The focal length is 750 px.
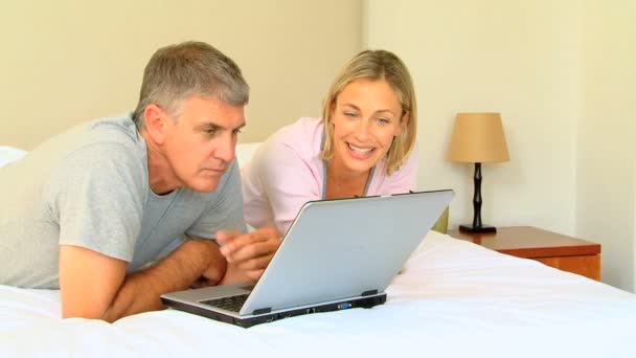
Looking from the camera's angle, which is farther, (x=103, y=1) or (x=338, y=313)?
(x=103, y=1)

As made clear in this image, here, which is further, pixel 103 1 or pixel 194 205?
pixel 103 1

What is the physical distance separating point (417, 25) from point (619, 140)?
0.97 m

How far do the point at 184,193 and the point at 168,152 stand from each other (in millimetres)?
148

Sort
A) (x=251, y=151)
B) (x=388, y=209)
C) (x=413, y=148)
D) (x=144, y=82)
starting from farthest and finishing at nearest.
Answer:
(x=251, y=151)
(x=413, y=148)
(x=144, y=82)
(x=388, y=209)

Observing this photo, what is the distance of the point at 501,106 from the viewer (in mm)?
3299

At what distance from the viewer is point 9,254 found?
145cm

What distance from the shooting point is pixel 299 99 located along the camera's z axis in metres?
2.88

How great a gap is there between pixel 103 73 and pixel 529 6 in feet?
6.05

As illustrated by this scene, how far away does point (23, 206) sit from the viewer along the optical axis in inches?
54.1

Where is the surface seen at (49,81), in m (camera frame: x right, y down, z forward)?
(-0.89, -0.33, 2.50)

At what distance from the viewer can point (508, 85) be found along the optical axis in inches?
130

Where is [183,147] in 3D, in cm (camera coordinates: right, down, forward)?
(-24, -6, 136)

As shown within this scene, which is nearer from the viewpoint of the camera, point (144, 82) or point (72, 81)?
point (144, 82)

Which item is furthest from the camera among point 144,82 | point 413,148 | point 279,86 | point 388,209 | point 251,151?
point 279,86

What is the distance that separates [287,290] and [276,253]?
0.12 metres

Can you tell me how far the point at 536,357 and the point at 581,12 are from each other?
8.35ft

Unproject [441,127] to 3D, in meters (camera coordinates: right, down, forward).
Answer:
(0.53, -0.22, 3.21)

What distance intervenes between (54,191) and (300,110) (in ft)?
5.49

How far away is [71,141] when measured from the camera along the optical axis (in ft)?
4.38

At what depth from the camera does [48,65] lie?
249 cm

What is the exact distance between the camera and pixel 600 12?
3.24 m

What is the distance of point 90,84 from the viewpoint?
8.41 feet
